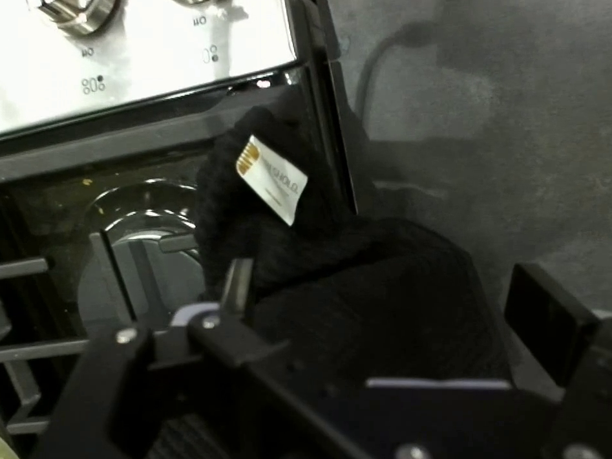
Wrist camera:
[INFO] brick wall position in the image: Not visible
[INFO] lens-to-point at (x=242, y=57) distance (inches): 9.8
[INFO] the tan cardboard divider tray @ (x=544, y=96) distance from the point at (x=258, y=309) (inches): Not visible
[INFO] the white tag z distance from camera (inches): 9.0
